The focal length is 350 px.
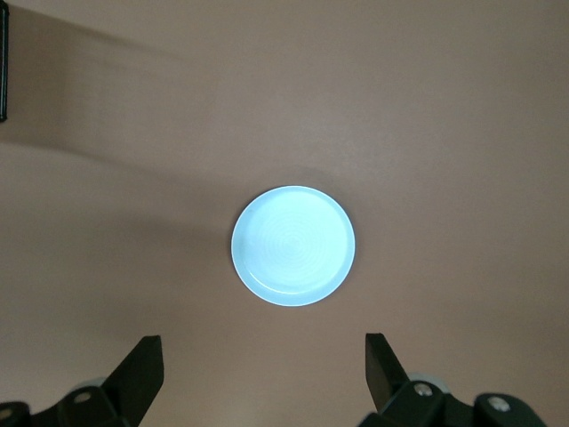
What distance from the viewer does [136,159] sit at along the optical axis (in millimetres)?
496

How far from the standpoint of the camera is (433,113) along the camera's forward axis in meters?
0.51

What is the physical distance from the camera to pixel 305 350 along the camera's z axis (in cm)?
55.6

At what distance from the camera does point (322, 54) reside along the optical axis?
19.13 inches

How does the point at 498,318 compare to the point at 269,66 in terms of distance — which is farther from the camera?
the point at 498,318

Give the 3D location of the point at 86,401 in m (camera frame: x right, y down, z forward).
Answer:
(-0.059, 0.055, 0.101)

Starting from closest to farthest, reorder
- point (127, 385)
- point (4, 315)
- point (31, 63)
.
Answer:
point (127, 385) → point (31, 63) → point (4, 315)

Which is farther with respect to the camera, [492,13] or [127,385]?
[492,13]

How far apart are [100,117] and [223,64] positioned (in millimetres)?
191

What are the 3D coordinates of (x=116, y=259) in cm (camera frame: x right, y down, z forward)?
(-25.7, 6.7, 51.7)

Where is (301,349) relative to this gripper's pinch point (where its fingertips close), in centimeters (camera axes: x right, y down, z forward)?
(3.5, 15.7, 39.1)

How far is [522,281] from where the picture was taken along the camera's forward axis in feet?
1.82

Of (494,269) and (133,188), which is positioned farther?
(494,269)

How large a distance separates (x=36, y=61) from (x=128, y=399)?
532 mm

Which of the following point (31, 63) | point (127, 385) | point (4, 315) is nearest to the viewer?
point (127, 385)

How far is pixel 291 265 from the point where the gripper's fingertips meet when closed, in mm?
364

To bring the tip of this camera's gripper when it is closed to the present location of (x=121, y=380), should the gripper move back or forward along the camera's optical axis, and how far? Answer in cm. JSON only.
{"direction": "back", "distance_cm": 5.0}

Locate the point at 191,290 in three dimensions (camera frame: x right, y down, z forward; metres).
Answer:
(-0.147, 0.117, 0.531)

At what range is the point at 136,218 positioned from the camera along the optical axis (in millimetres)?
509

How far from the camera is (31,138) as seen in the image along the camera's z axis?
1.590ft

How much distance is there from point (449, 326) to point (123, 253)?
530 millimetres

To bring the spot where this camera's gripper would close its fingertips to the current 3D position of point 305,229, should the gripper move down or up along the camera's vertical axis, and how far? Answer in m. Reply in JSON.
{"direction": "up", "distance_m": 0.037}

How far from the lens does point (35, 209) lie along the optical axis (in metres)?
0.50

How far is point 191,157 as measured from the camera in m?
0.50

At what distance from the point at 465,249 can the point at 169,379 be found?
0.52m

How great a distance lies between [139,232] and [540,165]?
2.039ft

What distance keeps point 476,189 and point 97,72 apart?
0.58 meters
